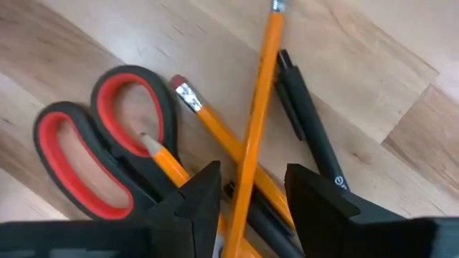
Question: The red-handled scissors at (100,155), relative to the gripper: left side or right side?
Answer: left

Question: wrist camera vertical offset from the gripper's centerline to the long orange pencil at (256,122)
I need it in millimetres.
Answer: 24 millimeters up

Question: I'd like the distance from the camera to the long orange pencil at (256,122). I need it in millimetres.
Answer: 99 millimeters

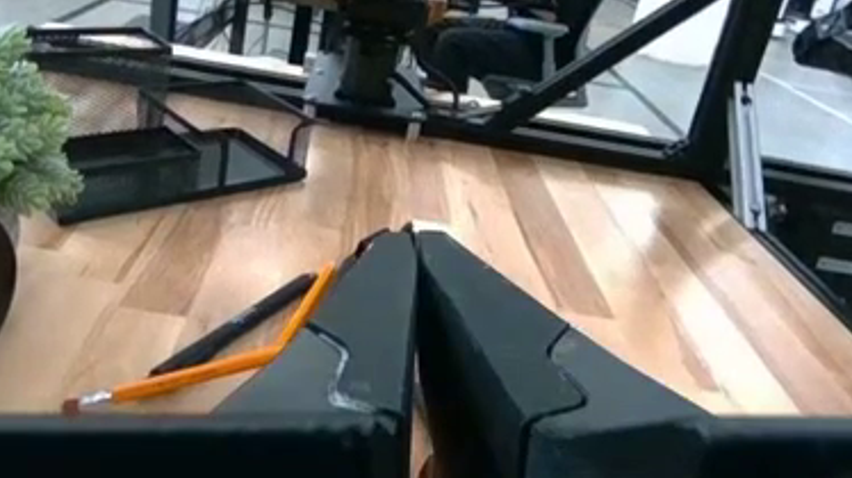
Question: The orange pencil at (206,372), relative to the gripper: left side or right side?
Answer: left

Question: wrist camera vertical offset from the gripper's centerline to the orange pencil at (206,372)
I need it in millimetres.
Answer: 163 millimeters down

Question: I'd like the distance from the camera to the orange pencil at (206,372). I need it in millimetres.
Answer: 345 millimeters

